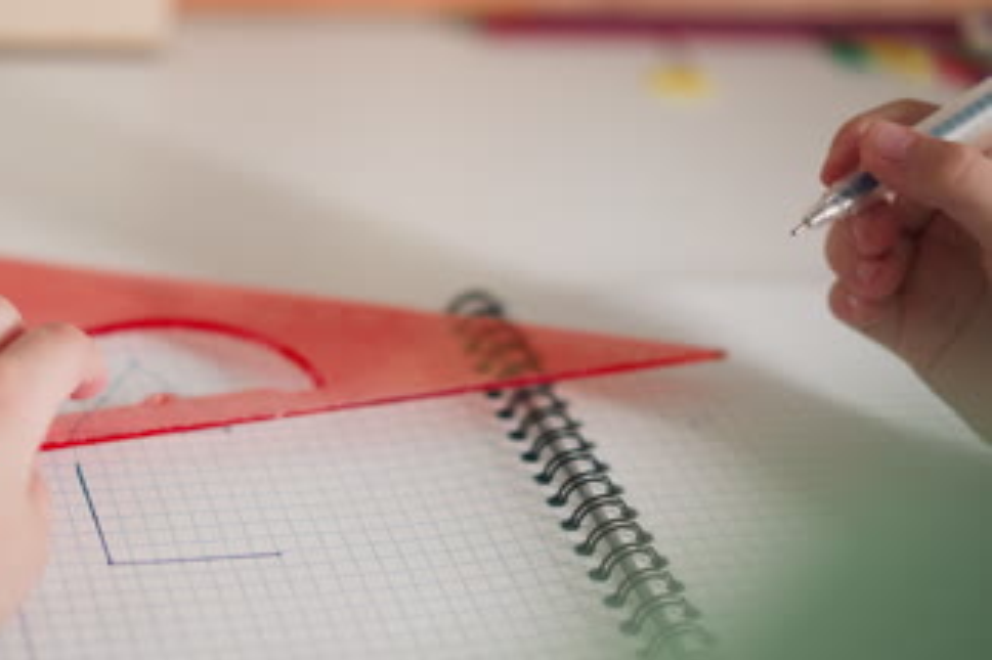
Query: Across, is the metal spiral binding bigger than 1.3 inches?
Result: No.
